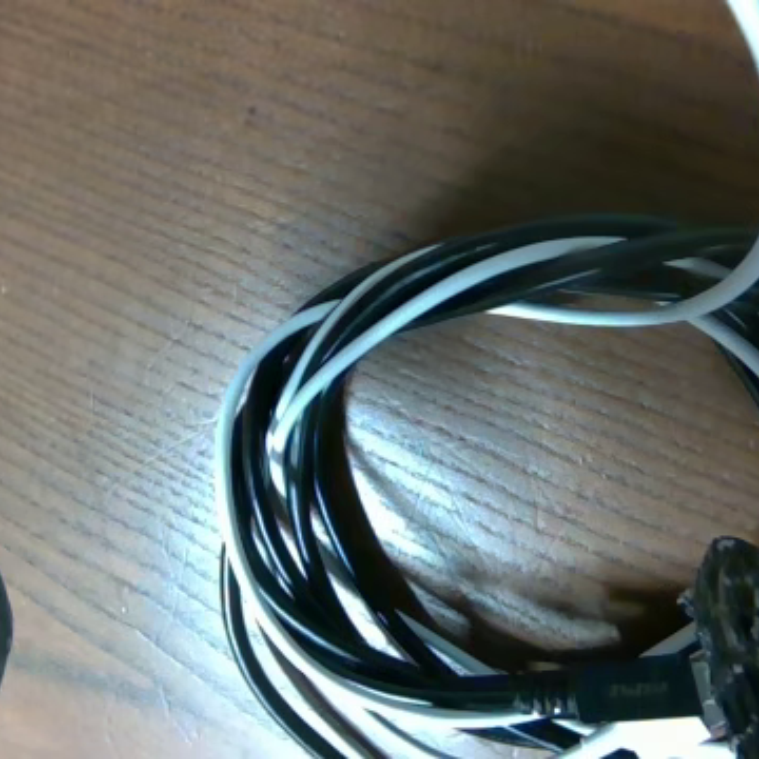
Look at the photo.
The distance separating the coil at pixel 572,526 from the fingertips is 2.5 inches.
